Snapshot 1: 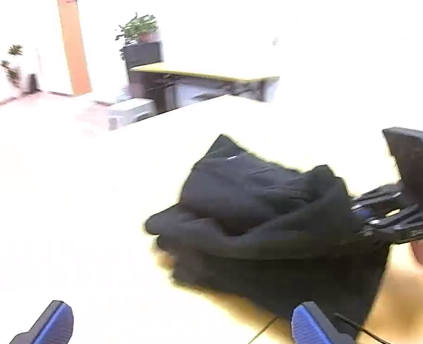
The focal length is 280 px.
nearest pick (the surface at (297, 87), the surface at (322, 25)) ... surface at (322, 25)
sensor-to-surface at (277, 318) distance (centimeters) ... 35
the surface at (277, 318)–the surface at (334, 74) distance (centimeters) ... 178
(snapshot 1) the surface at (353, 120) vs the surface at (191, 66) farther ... surface at (191, 66)
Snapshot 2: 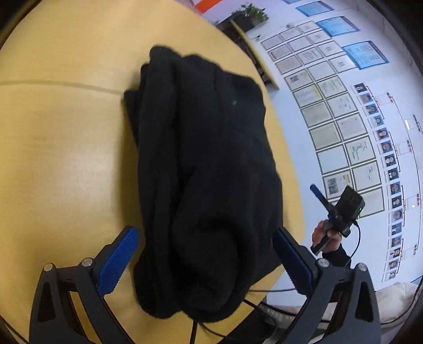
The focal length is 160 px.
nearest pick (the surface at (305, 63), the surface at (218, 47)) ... surface at (218, 47)
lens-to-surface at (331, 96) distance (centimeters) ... 118
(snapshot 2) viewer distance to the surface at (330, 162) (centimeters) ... 127
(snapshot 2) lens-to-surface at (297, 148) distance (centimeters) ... 151
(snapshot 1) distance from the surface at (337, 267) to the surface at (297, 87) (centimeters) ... 182
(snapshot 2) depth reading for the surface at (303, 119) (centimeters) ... 144
